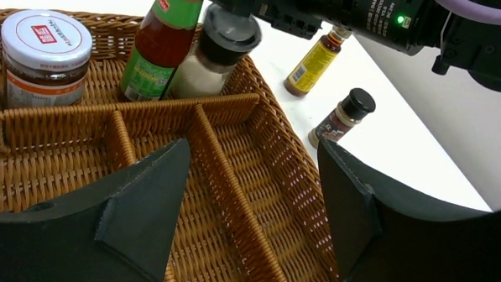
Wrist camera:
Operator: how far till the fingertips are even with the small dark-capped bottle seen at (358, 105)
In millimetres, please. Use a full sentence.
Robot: Measured along the approach axis, the fingertips are short of the small dark-capped bottle seen at (358, 105) by 193 millimetres.
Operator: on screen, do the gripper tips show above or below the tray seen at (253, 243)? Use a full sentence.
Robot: The gripper tips appear above the tray seen at (253, 243) in the camera image.
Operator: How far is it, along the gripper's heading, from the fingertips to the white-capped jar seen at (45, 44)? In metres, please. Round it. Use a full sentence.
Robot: To be level with the white-capped jar seen at (45, 44), the gripper must still advance 0.12 metres.
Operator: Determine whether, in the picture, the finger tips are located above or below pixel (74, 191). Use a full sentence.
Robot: In the picture, the finger tips are above pixel (74, 191).
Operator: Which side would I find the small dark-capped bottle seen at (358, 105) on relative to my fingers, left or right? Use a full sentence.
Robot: With respect to the fingers, the small dark-capped bottle seen at (358, 105) is located on the right.
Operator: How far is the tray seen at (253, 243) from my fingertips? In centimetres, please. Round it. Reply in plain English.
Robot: Straight-line range from the fingertips to the tray seen at (253, 243): 18 centimetres.
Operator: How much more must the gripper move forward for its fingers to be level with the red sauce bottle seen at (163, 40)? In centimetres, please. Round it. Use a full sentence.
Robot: To be level with the red sauce bottle seen at (163, 40), the gripper must still advance 15 centimetres.
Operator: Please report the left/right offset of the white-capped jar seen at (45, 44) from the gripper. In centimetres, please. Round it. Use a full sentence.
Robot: The horizontal offset in the image from the tool tip to the white-capped jar seen at (45, 44) is 16 centimetres left.
